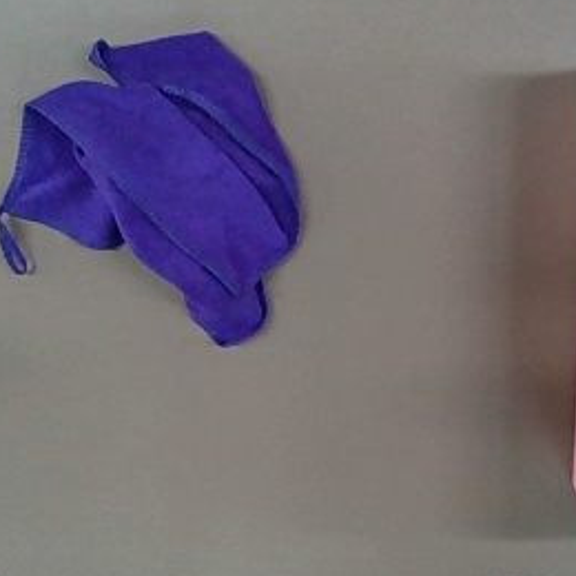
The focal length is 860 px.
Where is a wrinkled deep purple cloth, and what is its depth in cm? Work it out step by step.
Pixel: (165, 162)
Endpoints: (23, 120), (298, 218)
Size in pixels = √((298 − 23)² + (218 − 120)²) = 292 px
Real size ≈ 19.1 cm
Depth = focal length × real size ÷ size in pixels = 860 × 19.1 ÷ 292 = 56.3 cm
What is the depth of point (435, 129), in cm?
56.4
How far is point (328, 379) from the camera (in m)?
0.61
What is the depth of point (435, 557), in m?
0.65
